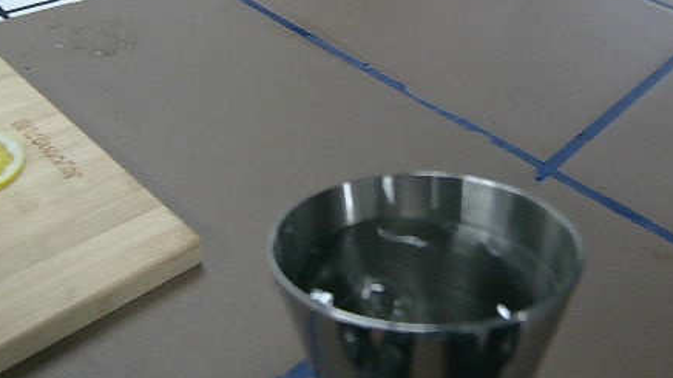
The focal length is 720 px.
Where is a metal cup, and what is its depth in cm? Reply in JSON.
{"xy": [426, 283], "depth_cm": 13.5}
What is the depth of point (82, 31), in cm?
58.8
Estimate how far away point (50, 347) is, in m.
0.334
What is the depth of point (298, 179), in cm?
46.6
